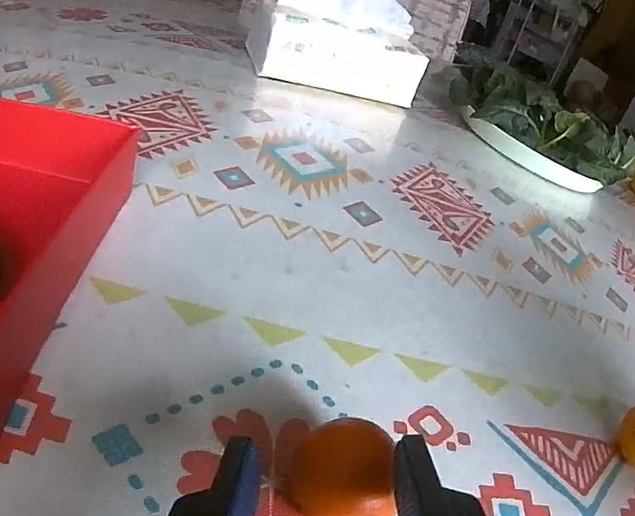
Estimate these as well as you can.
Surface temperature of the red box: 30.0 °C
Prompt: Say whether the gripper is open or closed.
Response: The gripper is partly open, with its fingers on either side of a round orange object.

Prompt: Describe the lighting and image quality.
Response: Uneven light with glare, slightly soft focus

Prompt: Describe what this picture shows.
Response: A gripper's two dark fingers are around a round orange object on a table with a colorful patterned tablecloth, with a red box, a white box and a pale dish of leafy greens also in view.

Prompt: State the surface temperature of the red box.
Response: The surface temperature of the red box is 30.0 °C.

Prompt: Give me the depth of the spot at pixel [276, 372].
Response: approx. 6.9 inches

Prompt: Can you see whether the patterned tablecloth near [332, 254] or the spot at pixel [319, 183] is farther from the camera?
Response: the spot at pixel [319, 183]

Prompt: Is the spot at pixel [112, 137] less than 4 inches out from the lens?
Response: no

